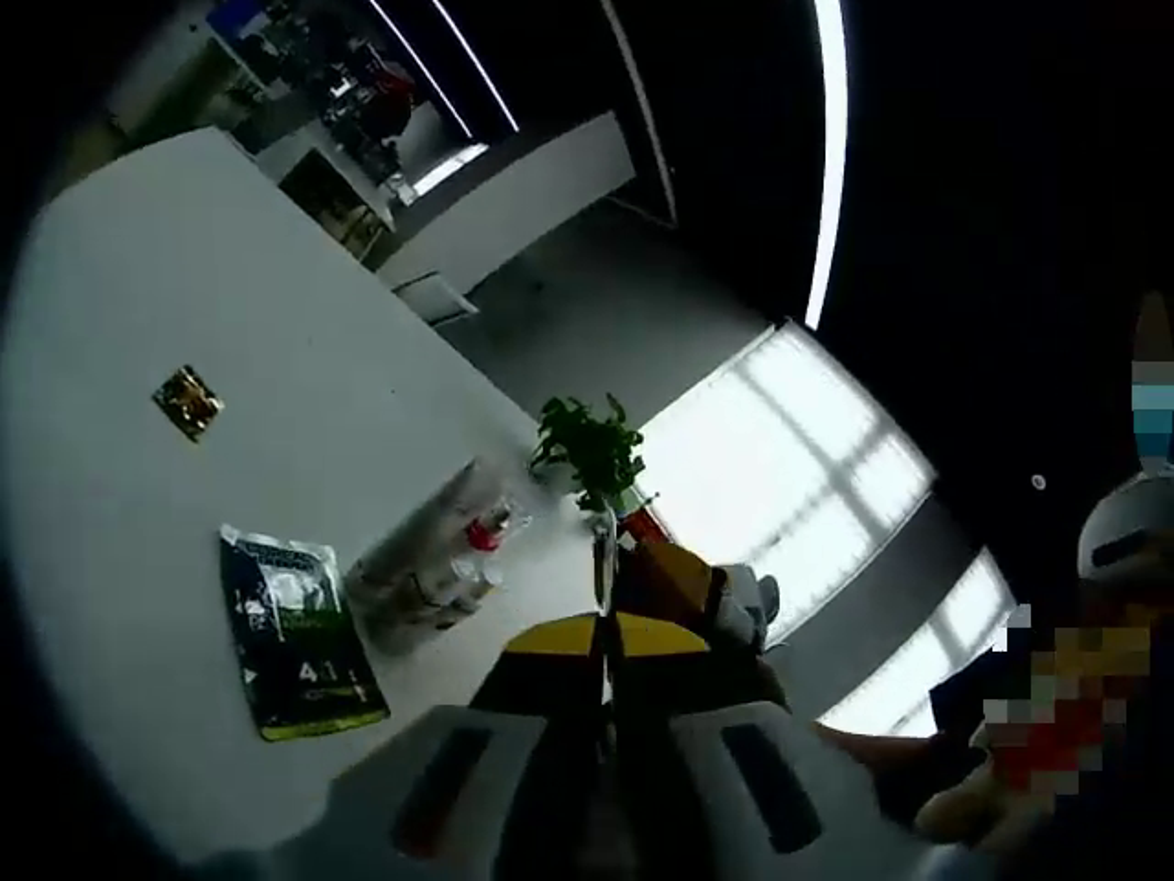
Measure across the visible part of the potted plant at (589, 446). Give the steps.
True size ≈ 36.1 cm
Opposite edges: (541, 412), (634, 478)
Size in the image = √((634 - 541)² + (478 - 412)²) = 114 px
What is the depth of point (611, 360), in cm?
299.0
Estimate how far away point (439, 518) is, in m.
0.26
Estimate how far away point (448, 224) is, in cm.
238.1
